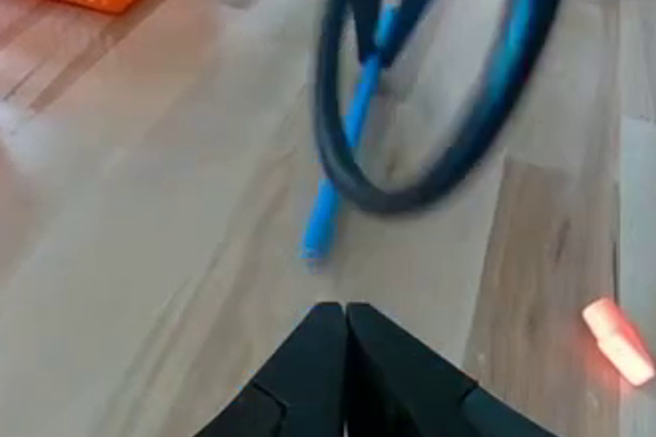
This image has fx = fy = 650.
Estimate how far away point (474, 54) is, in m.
0.304
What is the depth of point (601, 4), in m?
0.347
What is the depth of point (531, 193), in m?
0.238
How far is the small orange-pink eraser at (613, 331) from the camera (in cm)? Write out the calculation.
Real size ≈ 2.6 cm
Edges: (597, 301), (641, 383)
Apparent size = √((641 − 597)² + (383 − 301)²) = 93 px
Depth = focal length × real size / apparent size = 650 × 2.6 / 93 = 18.2 cm
